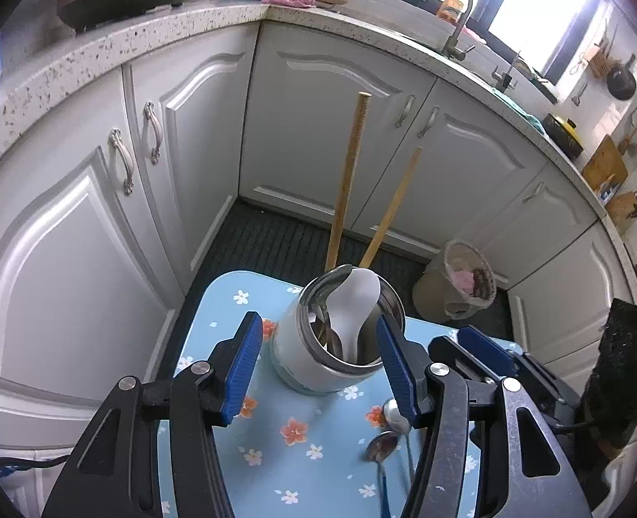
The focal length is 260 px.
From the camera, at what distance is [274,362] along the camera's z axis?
25.5 centimetres

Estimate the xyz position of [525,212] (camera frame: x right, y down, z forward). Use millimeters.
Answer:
(757, -169, 719)

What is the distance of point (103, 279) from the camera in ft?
0.929

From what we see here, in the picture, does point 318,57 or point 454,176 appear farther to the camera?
point 454,176

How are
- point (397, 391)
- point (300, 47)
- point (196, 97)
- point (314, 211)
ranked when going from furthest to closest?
1. point (314, 211)
2. point (300, 47)
3. point (196, 97)
4. point (397, 391)

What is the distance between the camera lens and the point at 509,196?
2.267 ft

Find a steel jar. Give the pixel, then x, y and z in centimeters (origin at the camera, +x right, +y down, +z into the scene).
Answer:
(305, 362), at (-1.0, 7.8, 18.5)

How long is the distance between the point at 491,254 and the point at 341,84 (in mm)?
894

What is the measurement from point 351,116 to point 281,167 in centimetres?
30.0

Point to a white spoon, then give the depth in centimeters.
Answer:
[355, 303], 19.7 centimeters

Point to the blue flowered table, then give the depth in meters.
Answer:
(305, 467), 0.214 meters

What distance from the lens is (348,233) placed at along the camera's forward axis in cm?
103.0

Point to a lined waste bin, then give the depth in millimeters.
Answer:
(456,285), 755 millimeters

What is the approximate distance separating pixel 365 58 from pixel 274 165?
1.512ft

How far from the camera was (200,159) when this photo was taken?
516mm

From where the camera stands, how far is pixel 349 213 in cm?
93.7

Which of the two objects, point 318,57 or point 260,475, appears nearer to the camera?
point 260,475

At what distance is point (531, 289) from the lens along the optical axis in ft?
3.087

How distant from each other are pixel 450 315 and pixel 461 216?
35.6 cm

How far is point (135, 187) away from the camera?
307mm

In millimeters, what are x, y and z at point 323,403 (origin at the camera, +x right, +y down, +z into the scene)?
(6, 162, 260)
